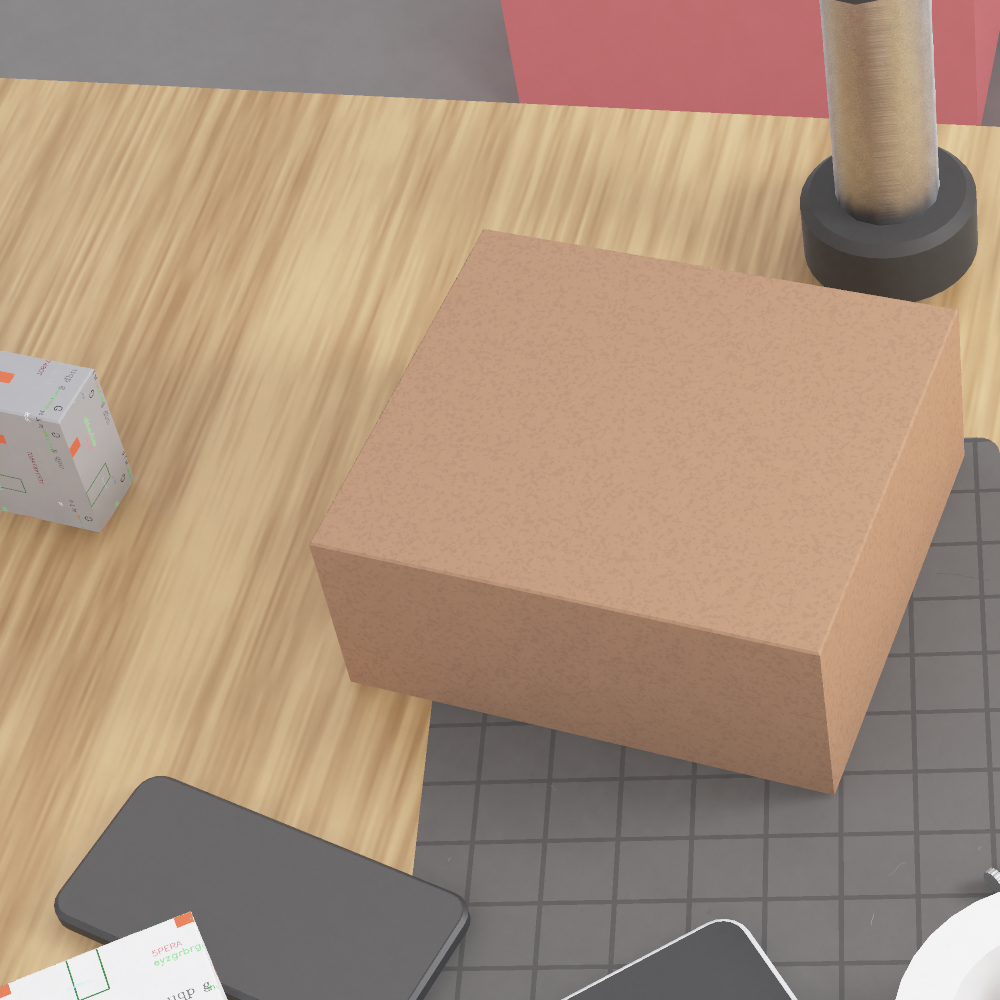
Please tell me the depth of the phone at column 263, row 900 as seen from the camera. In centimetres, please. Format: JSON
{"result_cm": 102.0}
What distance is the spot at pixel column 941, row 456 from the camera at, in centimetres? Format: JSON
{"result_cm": 108.1}
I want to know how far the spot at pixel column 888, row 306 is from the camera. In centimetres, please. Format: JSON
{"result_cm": 106.5}
